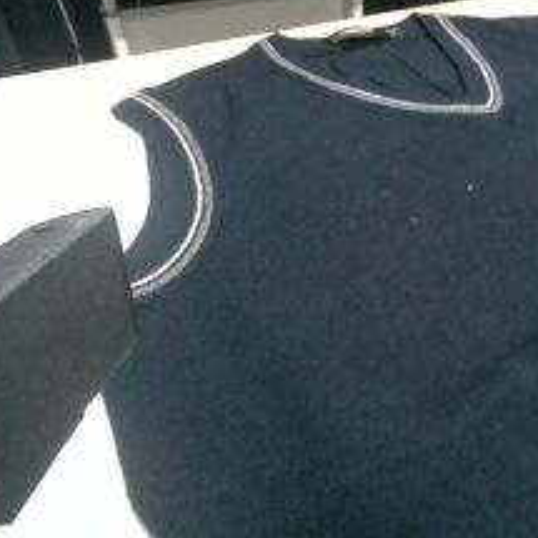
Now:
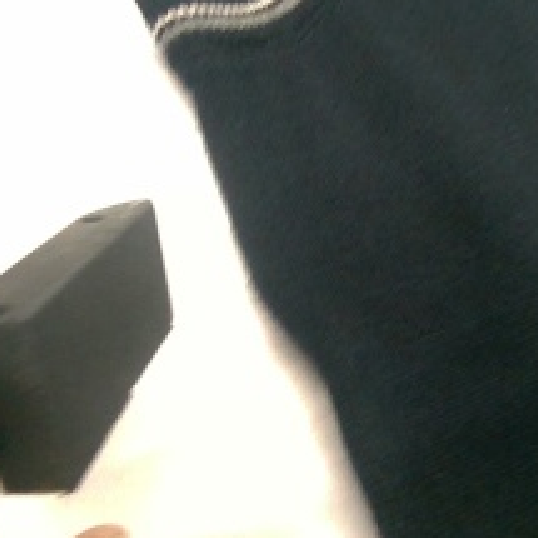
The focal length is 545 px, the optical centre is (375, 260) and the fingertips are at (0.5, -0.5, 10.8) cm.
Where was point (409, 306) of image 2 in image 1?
[250, 492]
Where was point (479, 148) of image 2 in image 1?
[312, 355]
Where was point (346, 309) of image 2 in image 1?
[200, 505]
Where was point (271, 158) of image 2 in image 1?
[149, 393]
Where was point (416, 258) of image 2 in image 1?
[258, 452]
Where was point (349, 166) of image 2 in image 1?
[210, 387]
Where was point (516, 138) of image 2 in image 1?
[346, 341]
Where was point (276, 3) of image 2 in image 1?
[161, 275]
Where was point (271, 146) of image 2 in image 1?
[150, 384]
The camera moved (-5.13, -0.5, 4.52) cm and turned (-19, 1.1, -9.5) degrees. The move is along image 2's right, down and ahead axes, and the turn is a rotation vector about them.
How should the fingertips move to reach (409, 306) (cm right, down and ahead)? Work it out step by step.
Match in image 1: (250, 492)
Lens distortion: small
Without the rotation = (250, 492) rotated by (19, -1.1, 9.5) degrees = (229, 278)
Disparity in x = 229 - 409 = -180 px
Pixels from centre = 229 - 375 = -146 px
Depth = (focal length * move right - pixels from centre * move ahead) / disparity = (545 * (-5.13) - (-146) * 4.52) / (-180) = (-2795.85 - (-659.92)) / (-180) = -2135.93 / (-180) = 11.9 cm
Right of the camera = (x - centre x) * depth / focal length = (409 - 375) * 11.9 / 545 = 0.7 cm
Down from the camera = (y - centre y) * depth / focal length = (306 - 260) * 11.9 / 545 = 1.0 cm
Offset = (right, down, depth) - fingertips = (0.7, 1.0, 11.9) - (0.5, -0.5, 10.8) = (0.2, 1.5, 1.1) cm
Would closing now pinch that exact spot? maybe
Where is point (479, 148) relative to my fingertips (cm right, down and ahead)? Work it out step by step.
Match in image 1: (312, 355)
Lens distortion: small
Without the rotation = (312, 355) rotated by (19, -1.1, 9.5) degrees = (301, 161)
Disparity in x = 301 - 479 = -178 px
Pixels from centre = 301 - 375 = -74 px
Depth = (focal length * move right - pixels from centre * move ahead) / disparity = (545 * (-5.13) - (-74) * 4.52) / (-178) = (-2795.85 - (-334.48)) / (-178) = -2461.37 / (-178) = 13.8 cm
Right of the camera = (x - centre x) * depth / focal length = (479 - 375) * 13.8 / 545 = 2.6 cm
Down from the camera = (y - centre y) * depth / focal length = (148 - 260) * 13.8 / 545 = -2.8 cm
Offset = (right, down, depth) - fingertips = (2.6, -2.8, 13.8) - (0.5, -0.5, 10.8) = (2.1, -2.3, 3.0) cm
Would closing now pinch that exact spot? no
